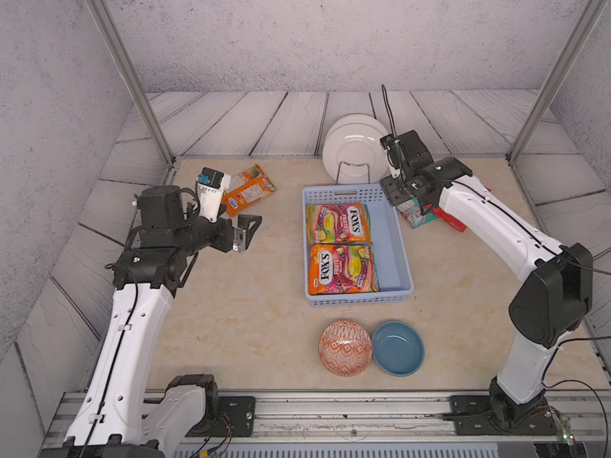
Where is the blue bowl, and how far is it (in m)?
(398, 347), 0.827 m
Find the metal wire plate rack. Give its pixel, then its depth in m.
(342, 163), 1.043 m
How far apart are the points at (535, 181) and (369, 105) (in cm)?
58.2
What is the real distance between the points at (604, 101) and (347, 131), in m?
0.633
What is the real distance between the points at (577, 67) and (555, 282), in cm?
76.5
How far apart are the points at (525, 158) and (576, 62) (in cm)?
34.6
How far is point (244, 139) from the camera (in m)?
1.218
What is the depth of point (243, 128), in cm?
118.0
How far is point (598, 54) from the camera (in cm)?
89.3
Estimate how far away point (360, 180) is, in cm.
103.6
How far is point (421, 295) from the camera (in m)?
0.920
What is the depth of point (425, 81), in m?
1.044
